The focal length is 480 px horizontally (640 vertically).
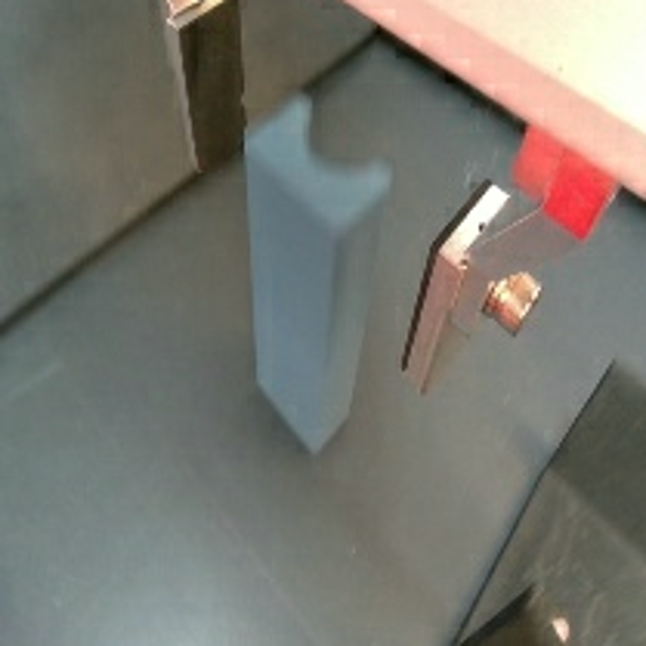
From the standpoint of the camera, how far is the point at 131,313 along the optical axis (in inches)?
9.01

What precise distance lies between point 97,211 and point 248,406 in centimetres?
11.0

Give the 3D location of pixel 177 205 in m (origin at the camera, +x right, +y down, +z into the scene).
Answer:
(-0.081, -0.049, 0.264)

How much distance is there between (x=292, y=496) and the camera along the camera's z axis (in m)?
0.194

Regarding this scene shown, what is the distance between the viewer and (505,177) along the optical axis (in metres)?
0.291

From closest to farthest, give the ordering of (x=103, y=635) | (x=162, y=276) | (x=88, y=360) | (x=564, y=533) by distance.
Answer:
1. (x=103, y=635)
2. (x=564, y=533)
3. (x=88, y=360)
4. (x=162, y=276)

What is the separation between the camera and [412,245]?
0.261 metres

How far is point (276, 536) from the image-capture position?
187 millimetres

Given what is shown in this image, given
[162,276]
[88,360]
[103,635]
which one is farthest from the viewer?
[162,276]

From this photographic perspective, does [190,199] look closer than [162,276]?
No

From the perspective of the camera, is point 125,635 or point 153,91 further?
point 153,91

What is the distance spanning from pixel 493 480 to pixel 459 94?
0.668ft

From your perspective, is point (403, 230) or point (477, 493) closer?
point (477, 493)

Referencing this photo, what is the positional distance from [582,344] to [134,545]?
213 millimetres

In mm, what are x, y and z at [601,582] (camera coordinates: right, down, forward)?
(101, 71, 182)

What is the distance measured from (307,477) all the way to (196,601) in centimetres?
5.6

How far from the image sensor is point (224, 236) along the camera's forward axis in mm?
256

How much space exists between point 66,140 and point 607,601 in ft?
0.891

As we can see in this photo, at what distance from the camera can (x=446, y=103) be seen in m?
0.321

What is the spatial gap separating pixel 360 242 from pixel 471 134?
202 millimetres

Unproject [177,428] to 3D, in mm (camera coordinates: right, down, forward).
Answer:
(-63, 34, 204)

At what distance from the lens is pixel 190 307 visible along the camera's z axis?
233 mm

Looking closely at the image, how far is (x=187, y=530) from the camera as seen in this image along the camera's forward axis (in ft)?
0.606
